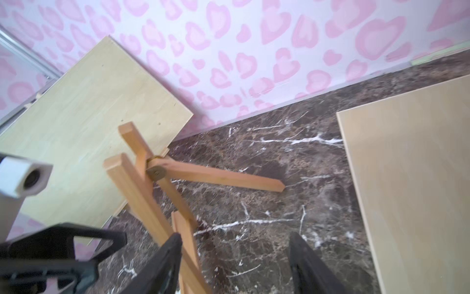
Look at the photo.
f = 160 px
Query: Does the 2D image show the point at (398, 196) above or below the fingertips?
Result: In the 2D image, the point at (398, 196) is above the fingertips.
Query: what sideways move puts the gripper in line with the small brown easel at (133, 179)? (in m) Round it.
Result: Should be 0.09 m left.
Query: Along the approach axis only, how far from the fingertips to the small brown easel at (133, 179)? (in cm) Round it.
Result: About 5 cm.
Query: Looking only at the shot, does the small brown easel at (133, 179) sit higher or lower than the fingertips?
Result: In the shot, the small brown easel at (133, 179) appears higher than the fingertips.
